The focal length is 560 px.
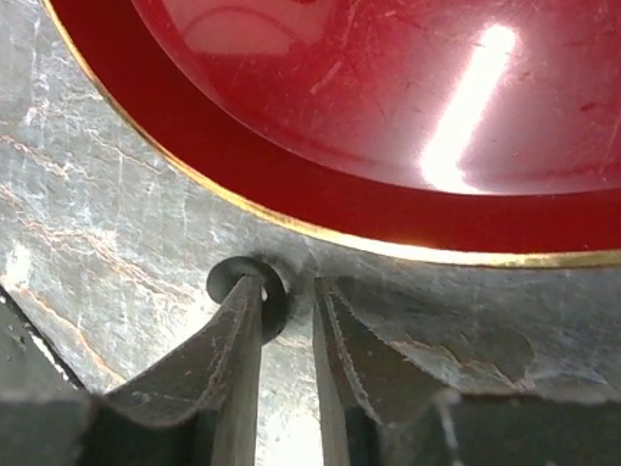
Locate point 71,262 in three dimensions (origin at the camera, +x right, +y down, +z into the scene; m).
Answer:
(-0.096, 0.012, 0.223)

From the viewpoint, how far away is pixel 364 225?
0.385ft

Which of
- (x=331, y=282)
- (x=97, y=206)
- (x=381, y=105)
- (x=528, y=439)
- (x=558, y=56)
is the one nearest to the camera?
(x=528, y=439)

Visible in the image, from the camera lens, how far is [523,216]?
0.11 meters

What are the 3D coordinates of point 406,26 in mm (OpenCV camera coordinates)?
(22, -47, 127)

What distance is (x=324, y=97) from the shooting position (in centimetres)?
14.1

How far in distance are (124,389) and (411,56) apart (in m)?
0.09

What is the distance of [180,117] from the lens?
15.3 centimetres

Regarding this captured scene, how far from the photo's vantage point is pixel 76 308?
224 mm

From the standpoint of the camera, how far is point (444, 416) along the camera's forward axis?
0.03 meters

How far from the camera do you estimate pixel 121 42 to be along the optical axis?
16.5 cm

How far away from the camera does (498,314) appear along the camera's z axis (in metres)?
0.13

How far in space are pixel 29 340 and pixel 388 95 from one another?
200 millimetres

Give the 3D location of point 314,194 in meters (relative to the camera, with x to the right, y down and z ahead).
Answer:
(0.001, -0.009, 0.130)

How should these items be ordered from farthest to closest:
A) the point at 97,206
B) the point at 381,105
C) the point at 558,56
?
the point at 97,206 → the point at 381,105 → the point at 558,56

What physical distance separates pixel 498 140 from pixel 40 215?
0.620ft

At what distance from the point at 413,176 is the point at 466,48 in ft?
0.10

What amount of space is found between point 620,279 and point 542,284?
1.5cm

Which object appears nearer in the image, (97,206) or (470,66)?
(470,66)

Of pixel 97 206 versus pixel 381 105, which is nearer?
pixel 381 105

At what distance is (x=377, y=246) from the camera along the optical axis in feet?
0.37

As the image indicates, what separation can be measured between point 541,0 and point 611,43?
0.053 ft
